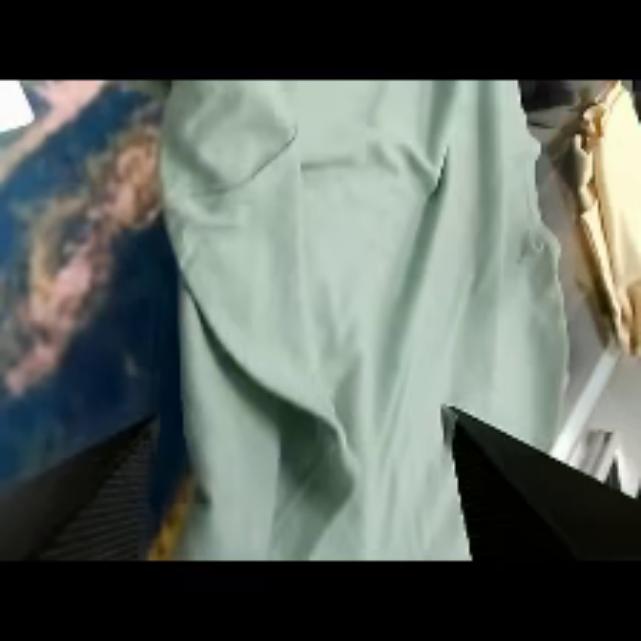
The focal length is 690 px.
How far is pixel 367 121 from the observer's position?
1.520 ft

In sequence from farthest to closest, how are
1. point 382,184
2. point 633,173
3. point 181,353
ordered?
point 633,173, point 382,184, point 181,353

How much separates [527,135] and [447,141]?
6.15 inches

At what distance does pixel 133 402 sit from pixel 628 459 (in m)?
0.820

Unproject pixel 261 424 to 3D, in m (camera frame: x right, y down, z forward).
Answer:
(-0.020, 0.051, 0.376)

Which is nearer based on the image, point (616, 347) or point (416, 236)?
point (416, 236)

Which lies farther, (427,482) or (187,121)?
(427,482)

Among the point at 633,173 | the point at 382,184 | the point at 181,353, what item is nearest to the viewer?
the point at 181,353

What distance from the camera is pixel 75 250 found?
324 mm

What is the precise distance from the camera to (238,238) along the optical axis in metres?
0.358

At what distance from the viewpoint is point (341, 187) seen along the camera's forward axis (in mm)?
445

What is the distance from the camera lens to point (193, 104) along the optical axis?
35.5cm

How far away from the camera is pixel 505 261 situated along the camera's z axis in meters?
0.627

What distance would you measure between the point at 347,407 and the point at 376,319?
7.0 cm

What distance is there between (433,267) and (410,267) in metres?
0.023

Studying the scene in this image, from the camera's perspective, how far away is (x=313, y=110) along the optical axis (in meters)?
0.421

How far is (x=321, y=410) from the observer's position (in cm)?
39.4

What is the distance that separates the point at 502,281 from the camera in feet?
2.007

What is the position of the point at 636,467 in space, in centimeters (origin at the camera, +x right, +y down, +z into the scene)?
(49.6, 20.0, 100.9)

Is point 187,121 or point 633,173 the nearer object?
point 187,121

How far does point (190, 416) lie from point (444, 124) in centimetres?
32.2

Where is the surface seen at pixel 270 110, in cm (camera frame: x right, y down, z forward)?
(-1.6, -12.1, 37.6)

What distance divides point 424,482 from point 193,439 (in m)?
0.238
